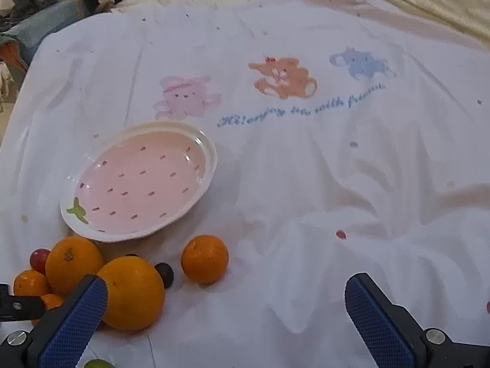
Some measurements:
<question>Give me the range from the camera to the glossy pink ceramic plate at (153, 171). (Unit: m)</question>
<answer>About 0.361 m.</answer>
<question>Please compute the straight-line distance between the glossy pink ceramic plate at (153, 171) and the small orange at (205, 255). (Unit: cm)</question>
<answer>My estimate is 16.4 cm.</answer>
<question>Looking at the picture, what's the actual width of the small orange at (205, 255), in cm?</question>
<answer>It measures about 4.1 cm.</answer>
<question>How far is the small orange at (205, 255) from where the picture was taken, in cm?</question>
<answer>Around 23.9 cm.</answer>
